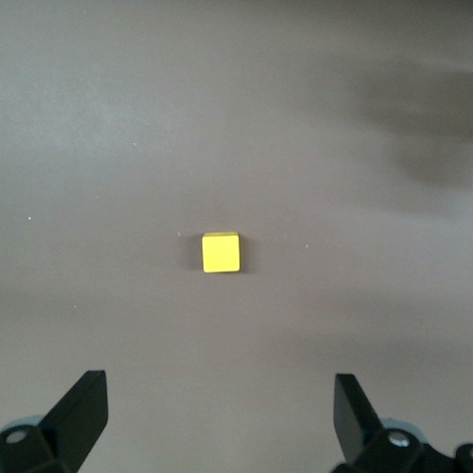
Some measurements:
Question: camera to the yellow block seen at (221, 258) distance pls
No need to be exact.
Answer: 53 cm

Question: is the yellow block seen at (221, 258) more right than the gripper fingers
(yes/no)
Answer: No

